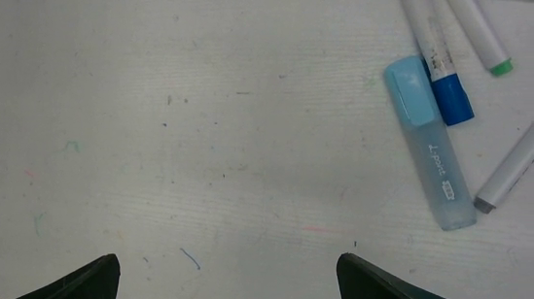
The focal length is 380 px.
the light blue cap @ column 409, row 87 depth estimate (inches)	10
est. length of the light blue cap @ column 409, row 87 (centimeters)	4
